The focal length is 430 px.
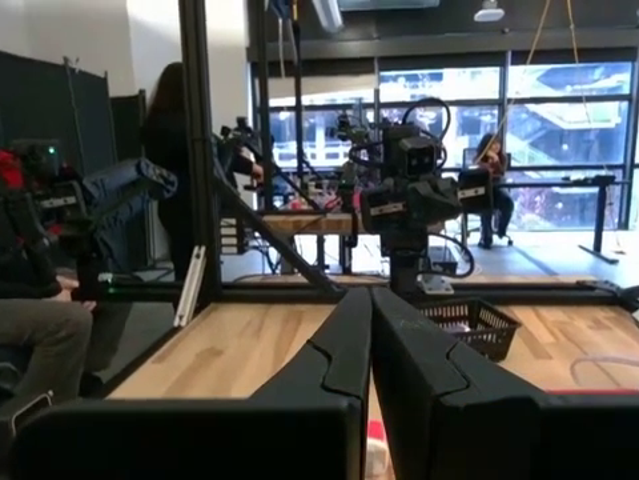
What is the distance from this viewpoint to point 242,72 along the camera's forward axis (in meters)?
3.565

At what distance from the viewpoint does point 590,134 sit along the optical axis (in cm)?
394.2

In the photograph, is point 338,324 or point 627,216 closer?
point 338,324

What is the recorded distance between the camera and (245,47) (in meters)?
3.552

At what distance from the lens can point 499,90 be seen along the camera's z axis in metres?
3.940

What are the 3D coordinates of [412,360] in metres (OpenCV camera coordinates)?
(0.015, 0.020, 0.071)

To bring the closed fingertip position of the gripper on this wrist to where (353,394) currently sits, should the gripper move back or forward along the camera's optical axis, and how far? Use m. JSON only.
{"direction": "back", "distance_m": 0.050}

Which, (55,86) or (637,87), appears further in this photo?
(637,87)

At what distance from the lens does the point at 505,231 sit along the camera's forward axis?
4.140 metres

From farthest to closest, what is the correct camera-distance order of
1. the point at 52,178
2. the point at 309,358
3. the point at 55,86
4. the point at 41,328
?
the point at 55,86 → the point at 41,328 → the point at 52,178 → the point at 309,358

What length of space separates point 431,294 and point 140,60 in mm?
3539

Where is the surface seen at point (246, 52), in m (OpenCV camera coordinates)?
(-0.593, -1.540, 3.560)

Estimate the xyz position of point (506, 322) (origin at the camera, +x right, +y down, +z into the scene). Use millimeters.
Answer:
(245, 107, 555)

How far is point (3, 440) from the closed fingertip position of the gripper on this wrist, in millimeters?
430

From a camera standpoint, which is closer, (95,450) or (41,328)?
(95,450)

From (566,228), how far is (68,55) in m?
4.637

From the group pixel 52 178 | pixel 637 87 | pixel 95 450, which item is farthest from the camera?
pixel 637 87

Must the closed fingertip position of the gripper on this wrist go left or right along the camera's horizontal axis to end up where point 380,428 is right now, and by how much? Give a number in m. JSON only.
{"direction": "right", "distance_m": 0.039}

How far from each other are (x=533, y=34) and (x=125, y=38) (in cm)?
351.3

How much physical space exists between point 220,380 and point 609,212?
180.18 inches

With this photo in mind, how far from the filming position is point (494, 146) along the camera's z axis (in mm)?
3987

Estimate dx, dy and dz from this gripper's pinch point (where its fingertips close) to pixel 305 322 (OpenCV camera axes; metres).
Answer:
(-0.037, 0.116, 0.600)

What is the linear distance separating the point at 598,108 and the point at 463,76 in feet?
4.246

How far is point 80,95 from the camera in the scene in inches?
123.49

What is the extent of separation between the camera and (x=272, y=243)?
78.6 centimetres

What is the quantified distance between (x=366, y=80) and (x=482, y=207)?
3.741m

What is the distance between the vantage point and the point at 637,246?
147.95 inches
